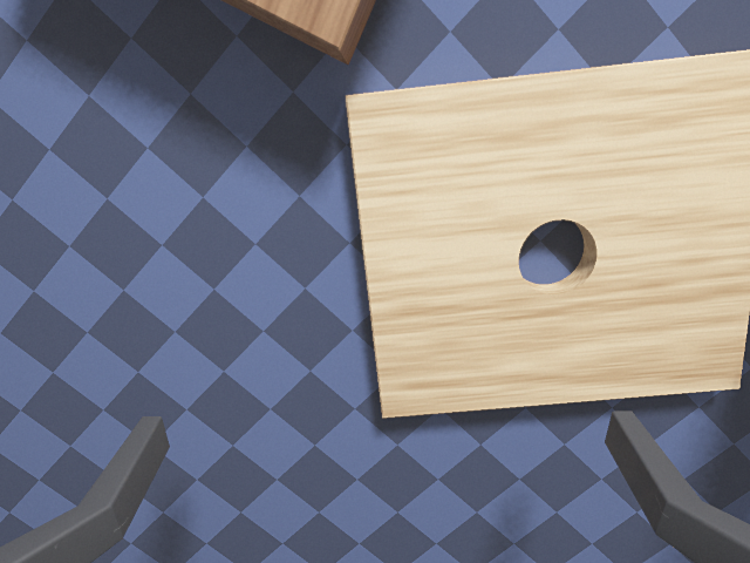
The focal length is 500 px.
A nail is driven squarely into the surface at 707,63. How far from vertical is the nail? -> 0 degrees
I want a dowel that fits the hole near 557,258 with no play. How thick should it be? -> 0.022 meters
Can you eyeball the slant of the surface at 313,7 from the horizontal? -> 0 degrees
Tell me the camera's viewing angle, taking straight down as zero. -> 18 degrees
